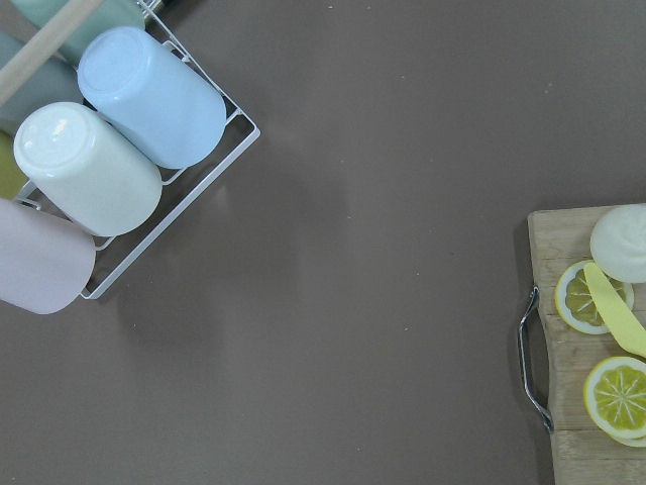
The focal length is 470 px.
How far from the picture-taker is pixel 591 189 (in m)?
0.40

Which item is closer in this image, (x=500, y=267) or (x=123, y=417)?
(x=500, y=267)

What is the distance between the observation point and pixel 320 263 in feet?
1.38

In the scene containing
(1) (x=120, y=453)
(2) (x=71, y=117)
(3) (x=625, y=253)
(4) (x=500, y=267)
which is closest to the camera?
(2) (x=71, y=117)

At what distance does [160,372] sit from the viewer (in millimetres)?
430

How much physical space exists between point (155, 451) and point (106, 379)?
8.0 cm

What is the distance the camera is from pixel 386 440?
39.7cm

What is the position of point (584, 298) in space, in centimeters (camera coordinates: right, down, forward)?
(20.5, 4.2, 36.8)

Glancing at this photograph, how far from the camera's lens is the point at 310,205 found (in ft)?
1.41

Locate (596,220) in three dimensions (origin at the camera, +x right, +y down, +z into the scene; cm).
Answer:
(21.9, -2.0, 37.7)

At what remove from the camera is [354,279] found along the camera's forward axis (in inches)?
16.36

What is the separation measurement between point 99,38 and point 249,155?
0.544 ft

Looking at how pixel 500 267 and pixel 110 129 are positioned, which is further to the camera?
pixel 500 267

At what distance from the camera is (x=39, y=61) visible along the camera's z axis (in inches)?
11.66

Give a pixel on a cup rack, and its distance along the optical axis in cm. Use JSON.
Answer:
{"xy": [174, 211], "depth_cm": 43.6}

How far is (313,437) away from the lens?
0.41 metres

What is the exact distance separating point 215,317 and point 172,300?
45 millimetres

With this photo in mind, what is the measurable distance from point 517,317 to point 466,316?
4.1 centimetres
